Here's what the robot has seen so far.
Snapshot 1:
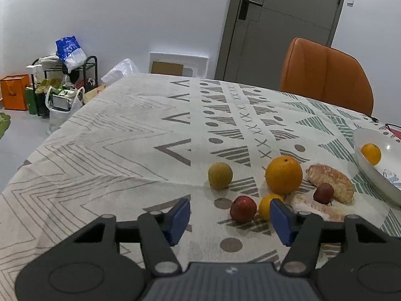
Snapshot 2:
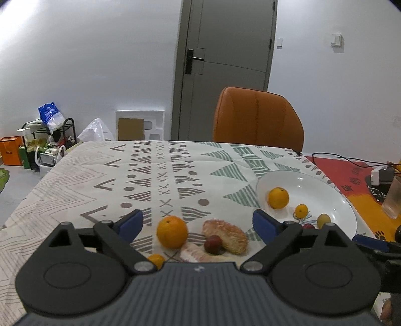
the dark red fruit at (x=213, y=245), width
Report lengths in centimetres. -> 2
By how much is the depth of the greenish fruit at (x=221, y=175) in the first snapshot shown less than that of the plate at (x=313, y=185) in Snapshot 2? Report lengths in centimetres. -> 12
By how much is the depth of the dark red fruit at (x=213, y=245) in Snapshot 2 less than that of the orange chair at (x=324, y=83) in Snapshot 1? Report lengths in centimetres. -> 59
